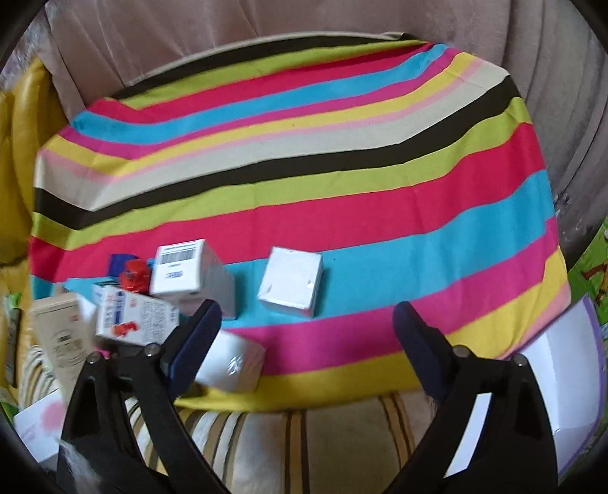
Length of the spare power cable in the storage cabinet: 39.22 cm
**Question:** Does point (x=465, y=369) appear closer to the camera than point (x=220, y=423) in this picture? Reply YES or NO.
**Answer:** YES

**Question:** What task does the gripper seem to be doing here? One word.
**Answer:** Picking

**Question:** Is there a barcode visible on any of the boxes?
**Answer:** Yes, on a white box.

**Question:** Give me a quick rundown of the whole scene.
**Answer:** A brightly striped cloth is draped over what looks like a padded seat, with a cluster of small, mostly white boxes on its left side and one white box sitting apart near the middle. Two dark gripper fingers reach in from the bottom, and grey fabric hangs behind.

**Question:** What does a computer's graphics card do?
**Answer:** It renders images and video and sends them to the display.

**Question:** The cloth at (x=342, y=152) — depth? (Unit: millimeters) Tell me briefly.
**Answer:** It's roughly 303mm from the lens.

**Question:** Looking at this photo, what's the depth of the white cube box at (x=291, y=281)? (Unit: millimeters) Tell me briefly.
**Answer:** 166mm.

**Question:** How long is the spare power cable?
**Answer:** The spare power cable is 39.22 cm long.

